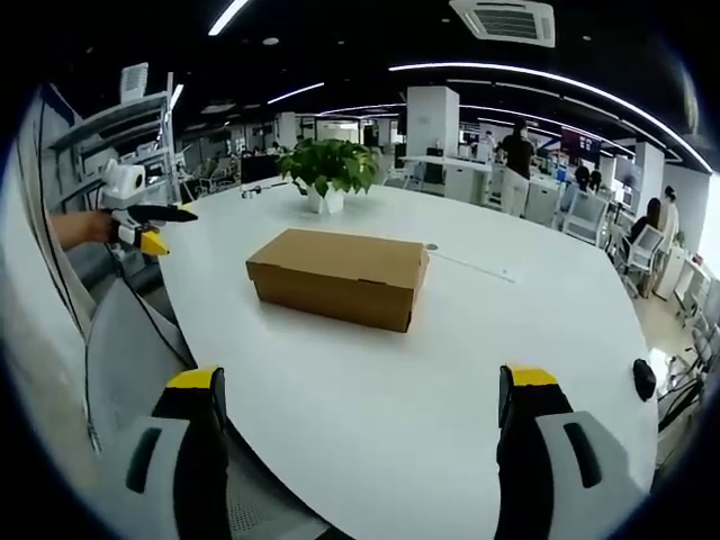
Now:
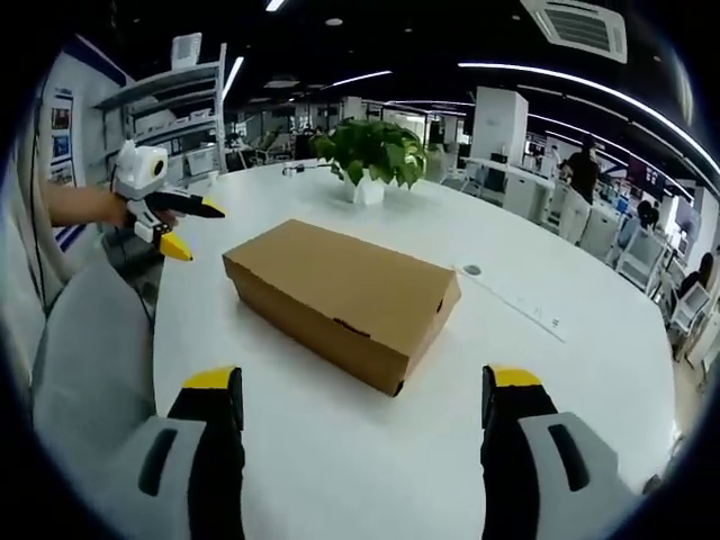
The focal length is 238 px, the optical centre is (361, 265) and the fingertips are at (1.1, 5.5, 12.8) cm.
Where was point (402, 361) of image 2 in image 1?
[409, 297]
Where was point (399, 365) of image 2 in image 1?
[408, 300]
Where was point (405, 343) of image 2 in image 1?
[409, 283]
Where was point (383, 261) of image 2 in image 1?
[370, 244]
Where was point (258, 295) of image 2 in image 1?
[280, 286]
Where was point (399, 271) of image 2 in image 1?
[386, 248]
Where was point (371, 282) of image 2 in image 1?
[371, 257]
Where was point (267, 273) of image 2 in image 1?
[290, 265]
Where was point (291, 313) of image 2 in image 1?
[317, 290]
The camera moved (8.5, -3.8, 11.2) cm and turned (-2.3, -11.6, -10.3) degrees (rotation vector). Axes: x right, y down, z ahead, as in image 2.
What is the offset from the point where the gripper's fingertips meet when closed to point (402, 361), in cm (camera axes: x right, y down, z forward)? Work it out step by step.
Match in image 1: (409, 297)
Lens distortion: too large to triangulate
Depth: about 19.1 cm
Right of the camera: about 3.5 cm
Down from the camera: about 8.3 cm
Offset = (right, down, depth) - fingertips = (3.5, 8.3, 19.1) - (1.1, 5.5, 12.8) = (2.4, 2.8, 6.3) cm
Between the fingers? no
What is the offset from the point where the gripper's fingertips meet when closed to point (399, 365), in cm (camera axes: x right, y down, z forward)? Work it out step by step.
Match in image 1: (408, 300)
Lens distortion: too large to triangulate
Depth: about 19.5 cm
Right of the camera: about 3.4 cm
Down from the camera: about 8.8 cm
Offset = (right, down, depth) - fingertips = (3.4, 8.8, 19.5) - (1.1, 5.5, 12.8) = (2.3, 3.3, 6.7) cm
Between the fingers? no
